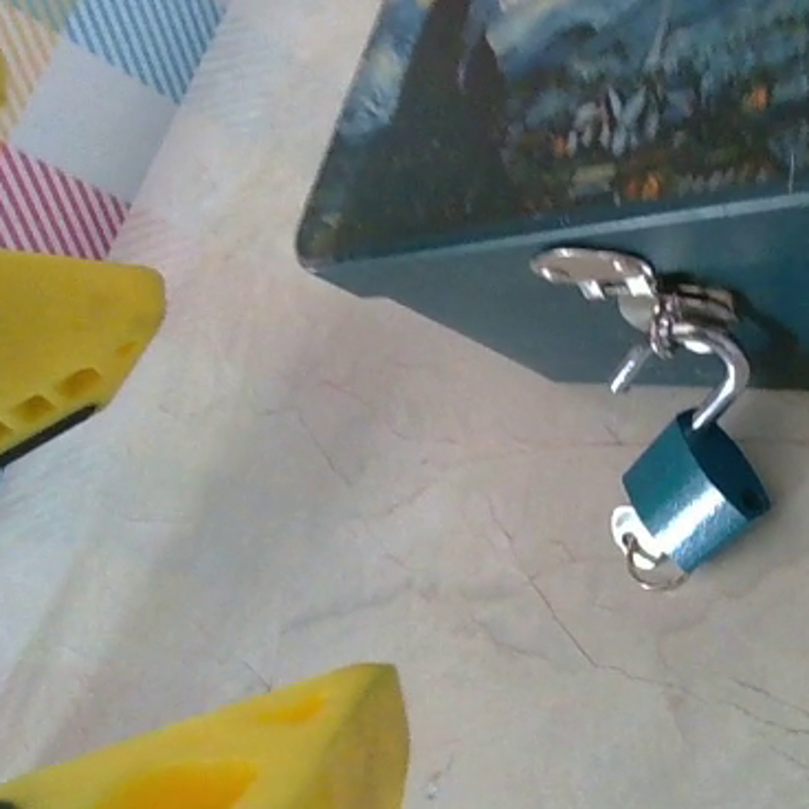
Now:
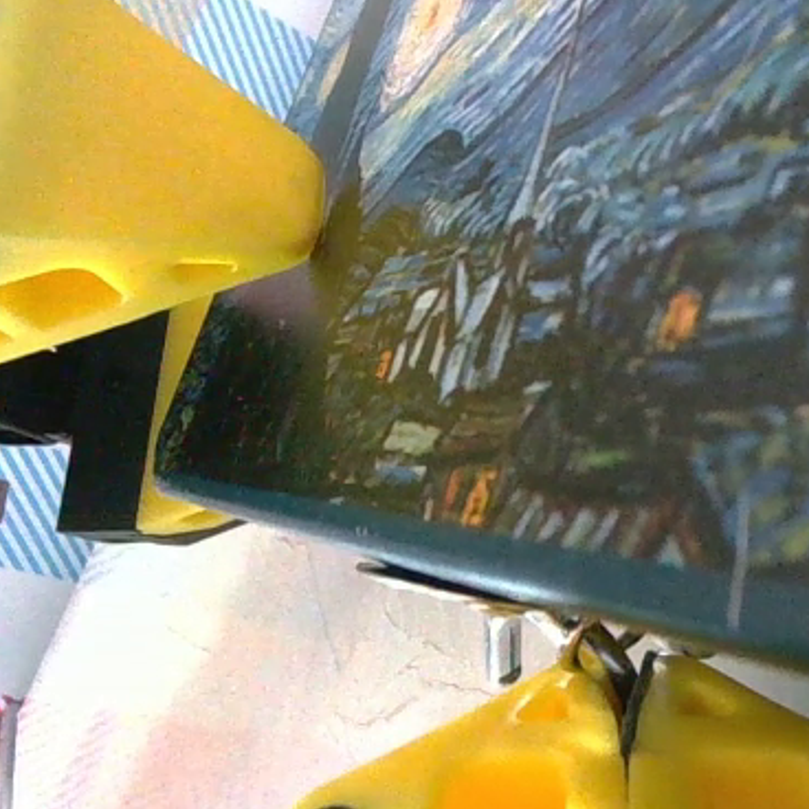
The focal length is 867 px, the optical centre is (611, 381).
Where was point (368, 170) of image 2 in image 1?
[499, 46]
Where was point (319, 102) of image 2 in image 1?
[422, 3]
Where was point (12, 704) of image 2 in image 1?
out of view
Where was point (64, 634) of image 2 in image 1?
out of view
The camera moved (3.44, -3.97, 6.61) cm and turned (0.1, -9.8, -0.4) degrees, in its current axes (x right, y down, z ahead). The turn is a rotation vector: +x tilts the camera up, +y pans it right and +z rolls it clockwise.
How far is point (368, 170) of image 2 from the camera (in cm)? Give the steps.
Match in image 1: (499, 46)
Lens distortion: small
With the camera's turn undone = (499, 46) rotated by (-0.1, 9.8, 0.4) degrees = (650, 50)
Parallax in x = 650 - 368 = 282 px
Pixels from centre = 650 - 611 = 39 px
Depth = (focal length * move right - pixels from centre * move ahead) / parallax = (867 * 3.44 - 39 * 6.61) / 282 = (2982.48 - 257.79) / 282 = 2724.69 / 282 = 9.7 cm
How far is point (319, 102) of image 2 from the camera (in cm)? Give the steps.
Match in image 1: (422, 3)
Lens distortion: small
With the camera's turn undone = (422, 3) rotated by (-0.1, 9.8, 0.4) degrees = (576, 12)
Parallax in x = 576 - 319 = 257 px
Pixels from centre = 576 - 611 = -35 px
Depth = (focal length * move right - pixels from centre * move ahead) / parallax = (867 * 3.44 - (-35) * 6.61) / 257 = (2982.48 - (-231.35)) / 257 = 3213.83 / 257 = 12.5 cm
